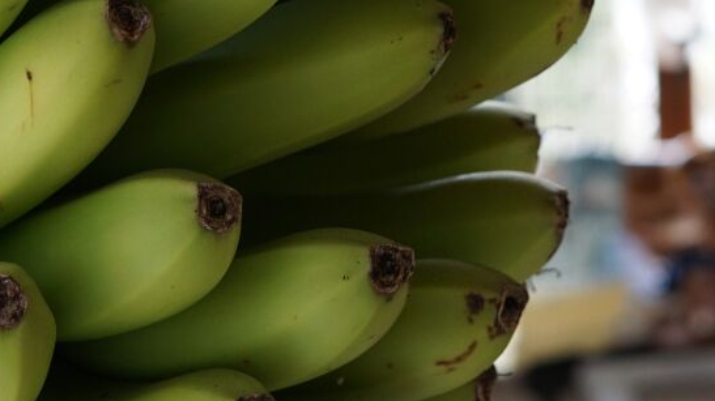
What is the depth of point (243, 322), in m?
0.487
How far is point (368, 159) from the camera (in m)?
0.602
